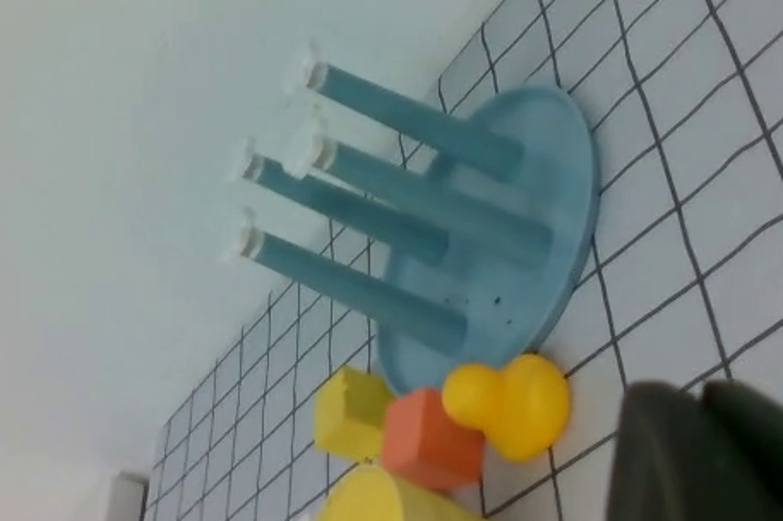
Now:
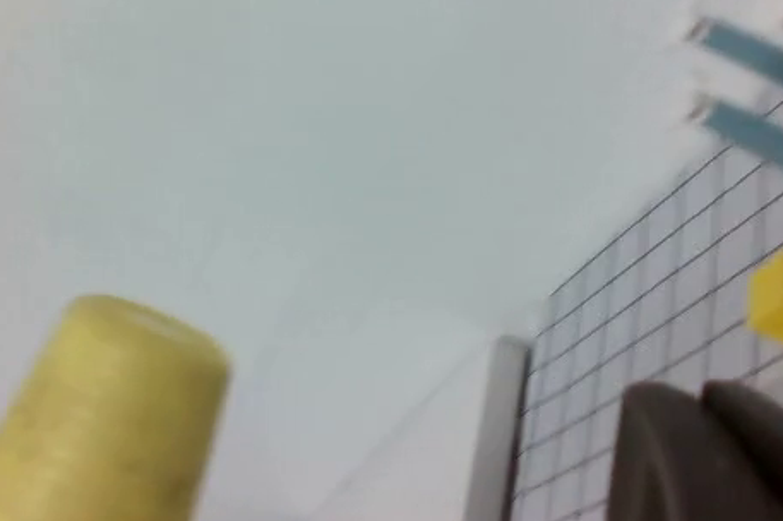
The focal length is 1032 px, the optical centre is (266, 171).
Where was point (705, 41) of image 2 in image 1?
[258, 179]
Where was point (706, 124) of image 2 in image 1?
[257, 260]
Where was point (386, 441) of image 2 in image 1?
out of view
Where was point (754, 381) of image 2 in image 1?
[328, 497]
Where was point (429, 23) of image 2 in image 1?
[20, 161]
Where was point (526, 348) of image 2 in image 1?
[144, 482]
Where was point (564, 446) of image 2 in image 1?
out of view
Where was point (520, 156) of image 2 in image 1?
[121, 290]
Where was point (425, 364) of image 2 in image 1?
[43, 513]
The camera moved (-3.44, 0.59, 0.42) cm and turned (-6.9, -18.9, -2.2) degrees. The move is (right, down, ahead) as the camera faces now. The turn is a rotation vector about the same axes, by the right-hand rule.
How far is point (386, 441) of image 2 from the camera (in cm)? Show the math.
Same point in image 1: out of view, so can't triangulate
Estimated depth ≈ 93.1 cm
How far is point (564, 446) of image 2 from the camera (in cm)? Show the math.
Same point in image 1: out of view, so can't triangulate
Estimated depth ≈ 64.1 cm
